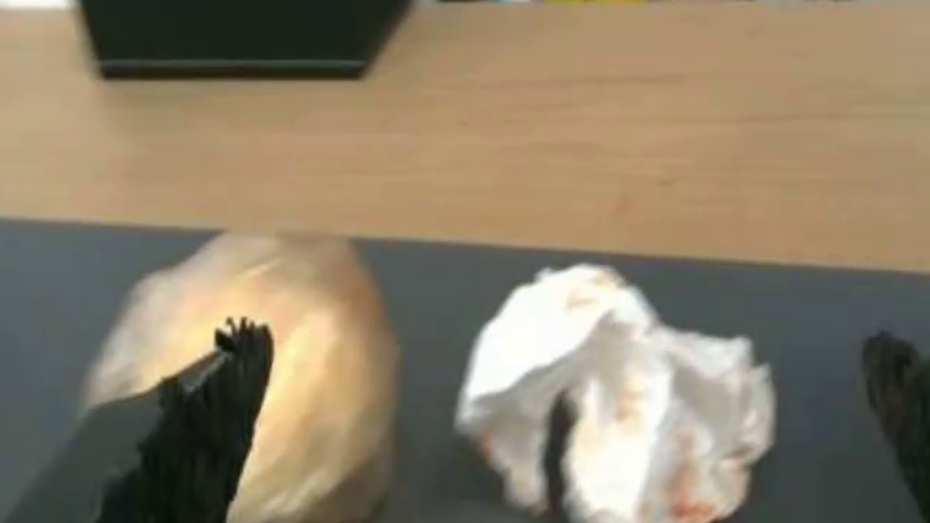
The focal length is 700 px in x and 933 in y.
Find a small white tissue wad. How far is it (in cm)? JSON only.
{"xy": [674, 411], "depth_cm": 19.8}
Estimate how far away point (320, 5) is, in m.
0.433
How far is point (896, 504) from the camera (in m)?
0.222
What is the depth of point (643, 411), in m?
0.192
